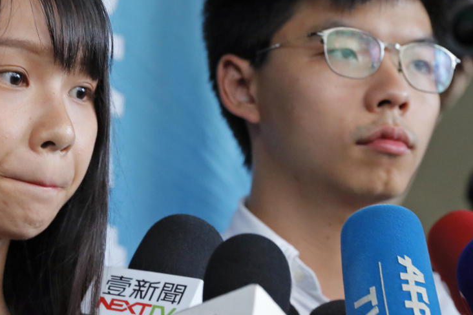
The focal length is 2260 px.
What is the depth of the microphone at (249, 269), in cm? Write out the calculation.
Edges: (203, 279), (291, 279)
Actual span parallel to the image plane: about 5.4 cm
Apparent span = 291 - 203 = 88 px
Distance from the camera = focal length * actual span / apparent span = 2260 * 5.4 / 88 = 138.7 cm
